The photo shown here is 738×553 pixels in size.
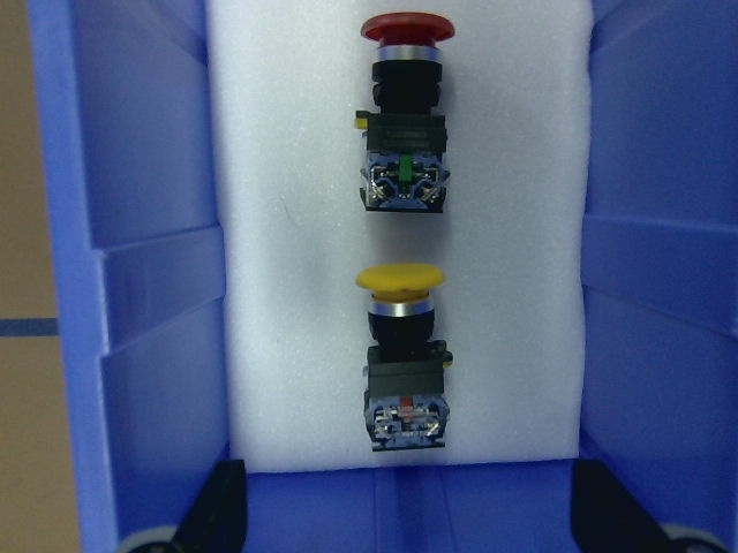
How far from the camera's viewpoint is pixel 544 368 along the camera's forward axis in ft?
0.841

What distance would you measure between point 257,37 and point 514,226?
144 millimetres

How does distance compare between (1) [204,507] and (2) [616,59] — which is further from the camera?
(2) [616,59]

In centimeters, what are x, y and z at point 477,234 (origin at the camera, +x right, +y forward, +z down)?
(4.9, 24.9, -2.1)

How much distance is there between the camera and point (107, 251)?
151 mm

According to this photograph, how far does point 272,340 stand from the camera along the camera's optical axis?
0.843 feet

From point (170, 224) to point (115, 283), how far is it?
4.8cm

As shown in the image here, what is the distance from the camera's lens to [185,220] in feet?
0.694

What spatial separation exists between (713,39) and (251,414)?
0.235 m

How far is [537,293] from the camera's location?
0.252m

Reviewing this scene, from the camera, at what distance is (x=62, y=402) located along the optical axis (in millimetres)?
293

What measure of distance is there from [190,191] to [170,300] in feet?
0.163

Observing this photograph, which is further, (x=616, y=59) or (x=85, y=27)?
(x=616, y=59)

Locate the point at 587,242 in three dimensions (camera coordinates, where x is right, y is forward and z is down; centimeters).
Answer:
(9.7, 24.1, -1.6)

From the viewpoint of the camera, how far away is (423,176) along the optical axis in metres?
0.219

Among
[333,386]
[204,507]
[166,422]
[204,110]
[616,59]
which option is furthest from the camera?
[333,386]

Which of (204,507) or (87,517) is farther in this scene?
(87,517)

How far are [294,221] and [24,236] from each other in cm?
14.8

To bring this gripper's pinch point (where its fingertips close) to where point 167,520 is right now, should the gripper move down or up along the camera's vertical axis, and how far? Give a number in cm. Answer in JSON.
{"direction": "down", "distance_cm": 2.8}

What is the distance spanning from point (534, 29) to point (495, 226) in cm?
8.8

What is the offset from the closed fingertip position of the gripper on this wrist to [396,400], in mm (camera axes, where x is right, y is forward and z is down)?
(-2, 69, -5)

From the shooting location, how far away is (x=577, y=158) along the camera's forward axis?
242 mm

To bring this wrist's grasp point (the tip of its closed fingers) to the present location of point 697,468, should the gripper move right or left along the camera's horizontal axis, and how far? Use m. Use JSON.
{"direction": "right", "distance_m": 0.090}

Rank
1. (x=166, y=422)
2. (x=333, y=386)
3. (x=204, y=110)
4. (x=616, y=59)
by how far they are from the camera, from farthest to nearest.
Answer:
(x=333, y=386) → (x=204, y=110) → (x=616, y=59) → (x=166, y=422)

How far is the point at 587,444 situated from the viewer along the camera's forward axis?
25.1 centimetres

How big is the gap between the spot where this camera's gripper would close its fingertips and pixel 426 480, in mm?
103

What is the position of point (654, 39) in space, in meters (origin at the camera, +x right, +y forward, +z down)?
(0.100, 0.189, -0.085)
